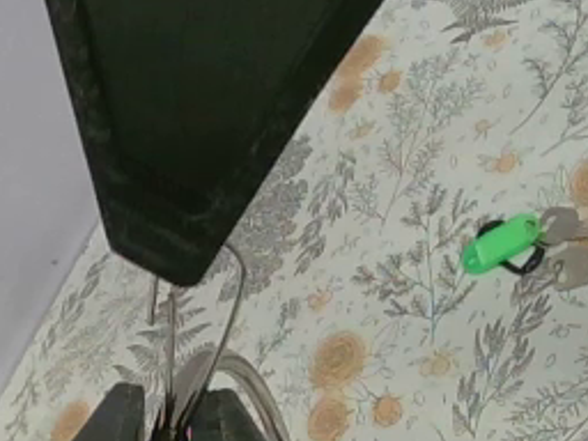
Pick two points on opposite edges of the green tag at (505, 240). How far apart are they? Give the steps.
Real span ≈ 4.7 cm
Edge pixels: (462, 264), (539, 223)
Span in pixels = sqrt((539 - 462)^2 + (264 - 223)^2) = 87 px
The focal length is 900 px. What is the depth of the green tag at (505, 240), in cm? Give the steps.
Distance from the camera = focal length * real span / span in pixels = 900 * 4.7 / 87 = 48.6 cm
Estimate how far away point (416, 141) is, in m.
0.604
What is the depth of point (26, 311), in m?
0.826
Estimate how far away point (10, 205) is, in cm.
80.6
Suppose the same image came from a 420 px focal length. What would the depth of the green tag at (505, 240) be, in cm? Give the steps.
Distance from the camera = focal length * real span / span in pixels = 420 * 4.7 / 87 = 22.7 cm
